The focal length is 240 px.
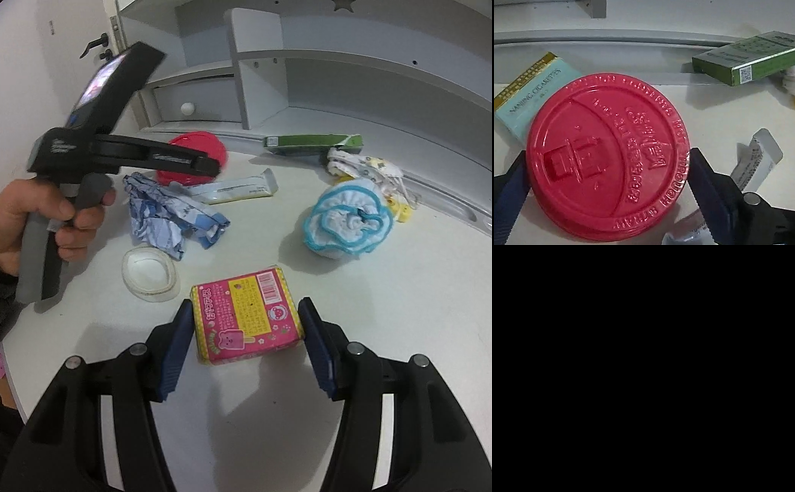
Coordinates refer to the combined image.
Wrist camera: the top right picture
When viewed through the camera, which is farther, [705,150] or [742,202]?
[705,150]

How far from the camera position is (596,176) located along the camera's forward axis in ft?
0.325

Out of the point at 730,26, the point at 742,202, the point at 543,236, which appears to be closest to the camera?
the point at 742,202

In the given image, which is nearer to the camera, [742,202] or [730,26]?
[742,202]

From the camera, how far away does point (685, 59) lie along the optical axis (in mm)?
176

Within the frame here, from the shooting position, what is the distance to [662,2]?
207mm

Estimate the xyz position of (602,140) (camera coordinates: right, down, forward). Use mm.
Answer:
(-18, 8, 104)

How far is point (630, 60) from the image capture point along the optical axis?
0.167 meters

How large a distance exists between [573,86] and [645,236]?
8.4 centimetres

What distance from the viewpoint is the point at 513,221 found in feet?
0.272

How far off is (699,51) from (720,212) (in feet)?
0.445

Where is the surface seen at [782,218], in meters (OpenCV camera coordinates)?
(0.055, 0.038, 0.075)

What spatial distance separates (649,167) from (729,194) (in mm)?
37

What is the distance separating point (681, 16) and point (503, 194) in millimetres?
196

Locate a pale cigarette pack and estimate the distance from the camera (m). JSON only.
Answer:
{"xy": [528, 95], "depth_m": 0.124}

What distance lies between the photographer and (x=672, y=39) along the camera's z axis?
18.2 cm

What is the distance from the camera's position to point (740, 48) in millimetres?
168

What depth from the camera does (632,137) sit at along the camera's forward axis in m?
0.107

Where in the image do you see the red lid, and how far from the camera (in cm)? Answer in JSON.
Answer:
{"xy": [608, 162], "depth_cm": 10.2}
